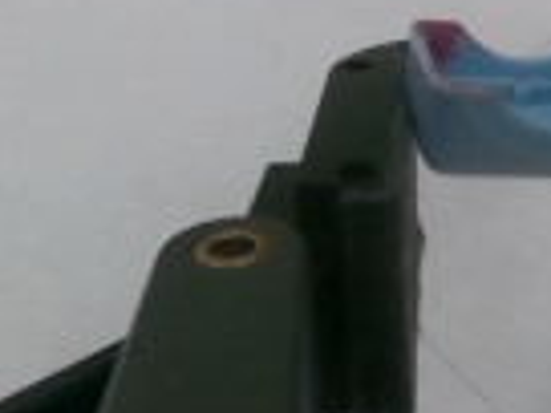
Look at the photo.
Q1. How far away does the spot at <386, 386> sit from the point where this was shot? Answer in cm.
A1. 8.0cm

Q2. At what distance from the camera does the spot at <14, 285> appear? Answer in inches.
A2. 7.4in

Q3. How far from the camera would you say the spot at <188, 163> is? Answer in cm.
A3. 19.7cm

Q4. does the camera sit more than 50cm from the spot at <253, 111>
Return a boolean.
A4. false

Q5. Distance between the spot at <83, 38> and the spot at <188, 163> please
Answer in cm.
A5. 5.1cm

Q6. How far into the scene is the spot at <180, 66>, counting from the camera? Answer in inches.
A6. 8.5in

